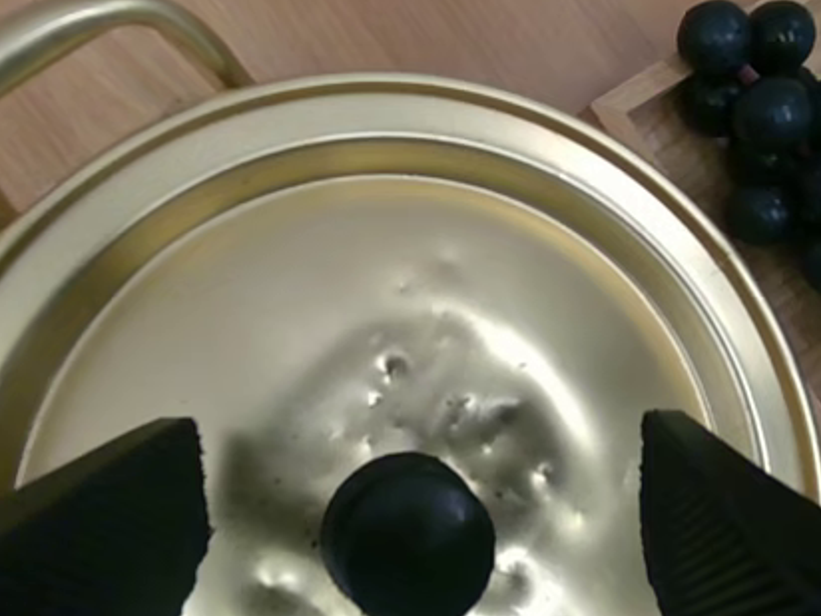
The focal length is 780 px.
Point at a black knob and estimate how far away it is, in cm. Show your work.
Location: (409, 541)
Edges: (351, 601), (467, 485)
Apparent size = √((467 − 351)² + (601 − 485)²) = 164 px
Actual size ≈ 2.4 cm
Depth = focal length × actual size ÷ apparent size = 780 × 2.4 ÷ 164 = 11.4 cm
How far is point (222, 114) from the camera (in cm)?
14.4
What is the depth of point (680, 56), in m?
0.229
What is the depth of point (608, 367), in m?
0.157
